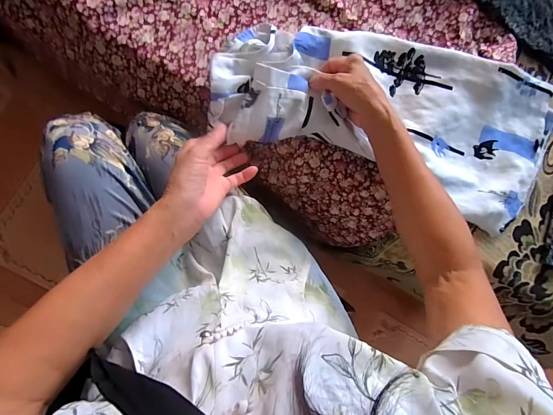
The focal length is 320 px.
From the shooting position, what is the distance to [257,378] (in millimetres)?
239

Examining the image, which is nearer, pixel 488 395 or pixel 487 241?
pixel 488 395

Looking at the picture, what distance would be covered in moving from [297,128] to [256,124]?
0.057 m

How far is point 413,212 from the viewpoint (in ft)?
1.232

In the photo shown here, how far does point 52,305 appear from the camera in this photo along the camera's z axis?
0.303 m

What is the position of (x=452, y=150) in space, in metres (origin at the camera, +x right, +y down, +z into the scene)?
(0.278, -0.090, 0.482)

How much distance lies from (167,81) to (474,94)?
0.457m

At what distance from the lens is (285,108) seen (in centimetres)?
43.4

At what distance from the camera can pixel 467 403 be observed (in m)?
0.219

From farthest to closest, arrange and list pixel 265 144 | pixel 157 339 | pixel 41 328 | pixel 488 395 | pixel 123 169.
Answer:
pixel 265 144 → pixel 123 169 → pixel 157 339 → pixel 41 328 → pixel 488 395

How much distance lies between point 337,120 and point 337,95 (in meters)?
0.034

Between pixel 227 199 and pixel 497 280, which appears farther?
pixel 497 280

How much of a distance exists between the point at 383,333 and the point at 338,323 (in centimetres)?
58.7

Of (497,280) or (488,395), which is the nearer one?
(488,395)

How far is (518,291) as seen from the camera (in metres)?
0.519

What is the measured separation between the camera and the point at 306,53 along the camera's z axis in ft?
1.454

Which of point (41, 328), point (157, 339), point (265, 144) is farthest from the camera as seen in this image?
point (265, 144)

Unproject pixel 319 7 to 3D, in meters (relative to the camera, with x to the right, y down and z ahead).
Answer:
(0.064, -0.295, 0.458)

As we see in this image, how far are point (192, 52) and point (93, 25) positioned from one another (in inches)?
5.00

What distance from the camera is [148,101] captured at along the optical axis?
491mm

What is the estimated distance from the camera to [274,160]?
1.627ft

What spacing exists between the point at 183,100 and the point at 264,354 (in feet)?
1.215

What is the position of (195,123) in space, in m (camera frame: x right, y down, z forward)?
(-0.122, -0.128, 0.492)
